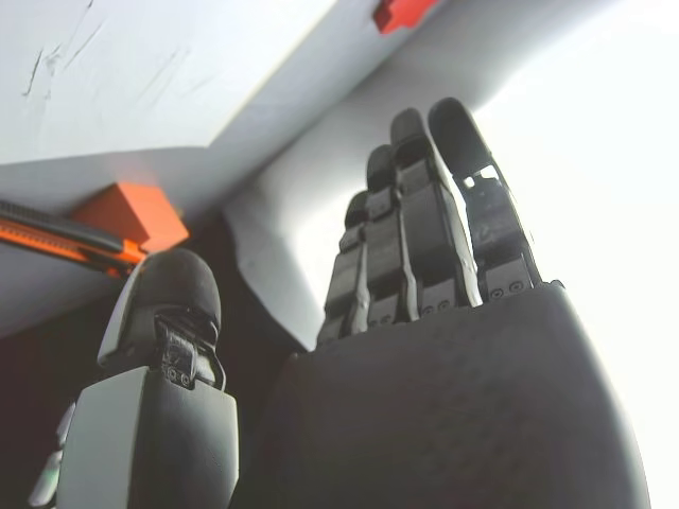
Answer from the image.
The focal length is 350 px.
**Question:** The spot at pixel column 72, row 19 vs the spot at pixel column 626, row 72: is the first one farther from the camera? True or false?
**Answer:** False

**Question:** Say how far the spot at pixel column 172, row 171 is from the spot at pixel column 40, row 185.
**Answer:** About 11.3 centimetres

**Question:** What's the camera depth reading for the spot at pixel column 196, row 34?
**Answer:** About 18.6 centimetres

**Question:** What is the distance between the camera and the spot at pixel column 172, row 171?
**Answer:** About 33.5 centimetres

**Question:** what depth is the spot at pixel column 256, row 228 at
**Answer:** About 54.4 centimetres

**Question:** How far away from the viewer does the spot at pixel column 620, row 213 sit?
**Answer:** About 34.2 centimetres

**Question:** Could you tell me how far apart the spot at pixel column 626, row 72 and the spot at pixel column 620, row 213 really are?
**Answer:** About 12.7 centimetres

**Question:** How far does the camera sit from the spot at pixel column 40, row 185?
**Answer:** About 23.4 centimetres

